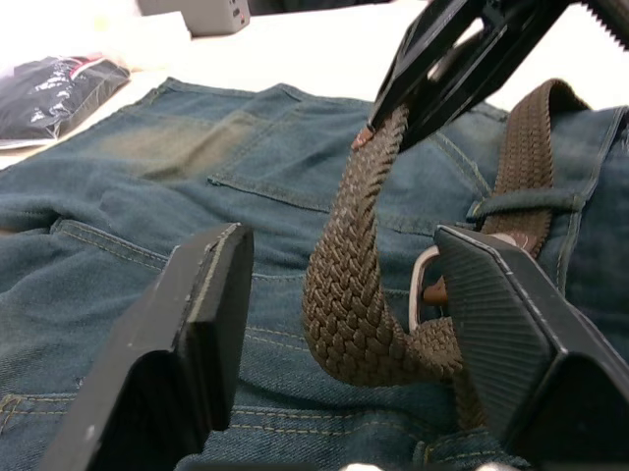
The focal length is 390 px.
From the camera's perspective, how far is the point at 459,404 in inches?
5.61

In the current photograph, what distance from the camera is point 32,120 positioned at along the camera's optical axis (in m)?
0.446

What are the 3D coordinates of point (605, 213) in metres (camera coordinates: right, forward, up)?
(0.161, 0.209, 0.011)

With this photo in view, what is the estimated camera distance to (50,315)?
22.6 centimetres

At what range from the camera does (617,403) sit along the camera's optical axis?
49 millimetres

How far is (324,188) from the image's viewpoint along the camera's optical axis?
0.933ft

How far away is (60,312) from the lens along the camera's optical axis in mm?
227

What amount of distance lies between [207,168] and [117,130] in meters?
0.176

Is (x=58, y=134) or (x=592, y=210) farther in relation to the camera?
(x=58, y=134)

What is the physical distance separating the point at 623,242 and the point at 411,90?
150 mm

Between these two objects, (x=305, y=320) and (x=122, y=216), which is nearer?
(x=305, y=320)

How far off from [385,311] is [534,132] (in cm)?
20.7

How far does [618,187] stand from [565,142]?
0.048 m

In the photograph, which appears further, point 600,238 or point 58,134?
point 58,134

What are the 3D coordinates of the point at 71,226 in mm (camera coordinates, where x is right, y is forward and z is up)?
(-171, 272, 6)

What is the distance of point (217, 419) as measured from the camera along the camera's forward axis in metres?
0.065

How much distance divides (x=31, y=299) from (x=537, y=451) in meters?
0.270

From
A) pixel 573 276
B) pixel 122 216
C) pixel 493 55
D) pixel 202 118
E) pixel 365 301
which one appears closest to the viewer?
pixel 365 301

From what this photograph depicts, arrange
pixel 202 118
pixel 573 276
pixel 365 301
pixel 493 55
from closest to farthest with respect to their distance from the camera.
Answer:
pixel 365 301, pixel 493 55, pixel 573 276, pixel 202 118

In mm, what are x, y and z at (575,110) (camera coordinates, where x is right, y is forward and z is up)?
(191, 278, 90)

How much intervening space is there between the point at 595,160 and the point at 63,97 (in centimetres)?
54.9

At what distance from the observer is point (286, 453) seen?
15.0 centimetres

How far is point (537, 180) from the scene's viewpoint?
0.220m
